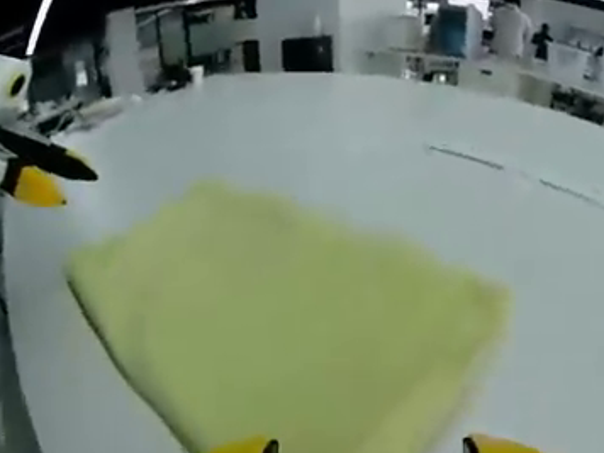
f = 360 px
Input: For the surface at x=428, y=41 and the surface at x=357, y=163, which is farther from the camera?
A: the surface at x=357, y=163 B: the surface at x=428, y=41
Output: B
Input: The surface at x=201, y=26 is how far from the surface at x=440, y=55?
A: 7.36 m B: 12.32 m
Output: A
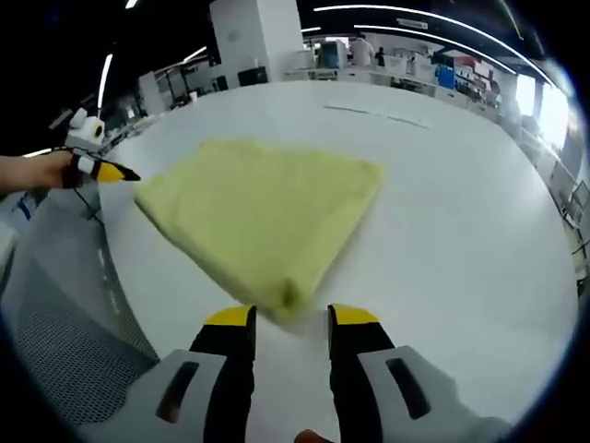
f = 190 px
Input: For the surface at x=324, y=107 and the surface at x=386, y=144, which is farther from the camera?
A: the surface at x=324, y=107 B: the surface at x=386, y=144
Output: A
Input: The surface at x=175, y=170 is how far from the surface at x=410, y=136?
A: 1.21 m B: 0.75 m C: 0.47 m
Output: C
